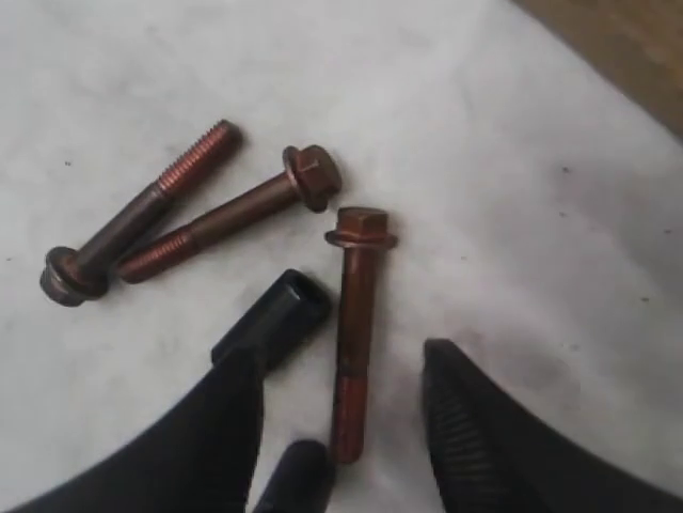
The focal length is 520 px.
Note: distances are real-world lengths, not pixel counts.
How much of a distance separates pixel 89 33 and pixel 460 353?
0.153 meters

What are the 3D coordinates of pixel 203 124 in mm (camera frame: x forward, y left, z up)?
(166, 44, 35)

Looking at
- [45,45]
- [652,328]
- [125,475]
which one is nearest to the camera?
[125,475]

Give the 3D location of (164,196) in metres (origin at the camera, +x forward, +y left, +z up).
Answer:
(0.158, 0.053, 0.011)

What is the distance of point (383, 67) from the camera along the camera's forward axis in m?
0.156

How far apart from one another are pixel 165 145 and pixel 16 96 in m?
0.057

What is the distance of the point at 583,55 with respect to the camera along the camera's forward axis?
0.458ft

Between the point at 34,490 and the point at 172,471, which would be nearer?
the point at 172,471

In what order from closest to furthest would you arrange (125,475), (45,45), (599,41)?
(125,475), (599,41), (45,45)

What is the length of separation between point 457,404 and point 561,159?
8.6 centimetres

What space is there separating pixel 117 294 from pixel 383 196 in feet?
0.308

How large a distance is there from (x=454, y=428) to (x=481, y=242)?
0.229 feet

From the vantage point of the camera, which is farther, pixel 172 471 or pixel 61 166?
pixel 61 166

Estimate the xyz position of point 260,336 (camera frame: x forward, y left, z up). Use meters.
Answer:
(0.153, 0.024, -0.030)

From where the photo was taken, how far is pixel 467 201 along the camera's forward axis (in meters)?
0.153

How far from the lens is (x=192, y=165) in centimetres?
15.6

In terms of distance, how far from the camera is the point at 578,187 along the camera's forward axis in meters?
0.148

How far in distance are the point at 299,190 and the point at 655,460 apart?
0.126 m

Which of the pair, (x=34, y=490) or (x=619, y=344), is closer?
(x=619, y=344)

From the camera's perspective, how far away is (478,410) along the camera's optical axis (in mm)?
86

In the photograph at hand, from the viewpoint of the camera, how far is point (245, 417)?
0.100m

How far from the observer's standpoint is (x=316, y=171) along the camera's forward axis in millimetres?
148

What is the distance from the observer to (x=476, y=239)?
0.153 metres
